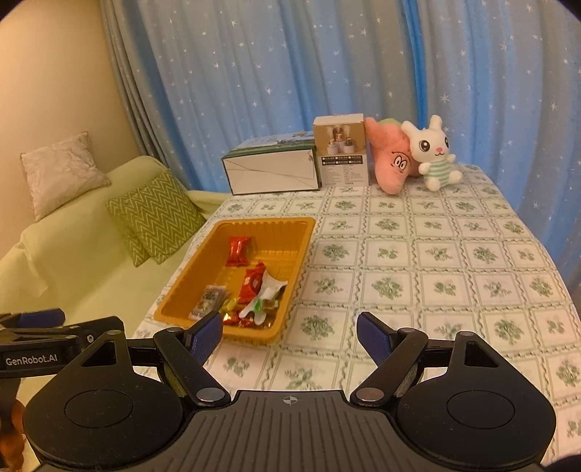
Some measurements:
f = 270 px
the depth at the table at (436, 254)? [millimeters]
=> 454 millimeters
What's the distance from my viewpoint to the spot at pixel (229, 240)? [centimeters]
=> 57.3 centimeters
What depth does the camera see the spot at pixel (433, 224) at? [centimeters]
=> 51.8 centimeters
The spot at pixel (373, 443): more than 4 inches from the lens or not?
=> No
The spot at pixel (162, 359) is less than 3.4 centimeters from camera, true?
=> No
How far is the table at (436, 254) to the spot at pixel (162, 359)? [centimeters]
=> 49.3 centimeters
